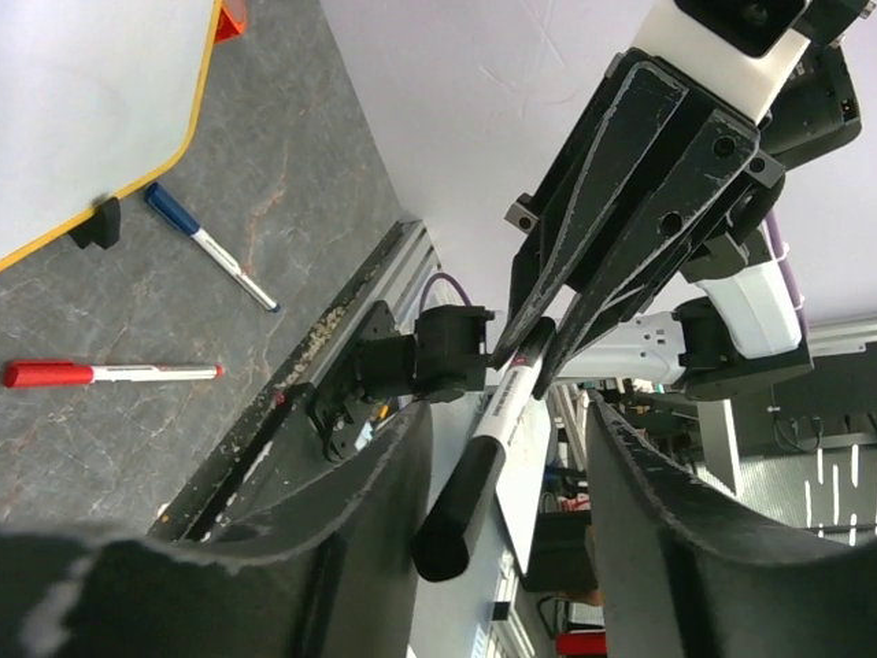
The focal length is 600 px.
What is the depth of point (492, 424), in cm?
15.3
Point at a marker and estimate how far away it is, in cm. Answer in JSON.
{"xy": [29, 373], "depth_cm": 30.4}
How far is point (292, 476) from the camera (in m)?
0.499
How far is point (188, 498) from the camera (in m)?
0.401
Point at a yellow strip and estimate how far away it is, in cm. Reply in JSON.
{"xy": [77, 220], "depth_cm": 32.4}
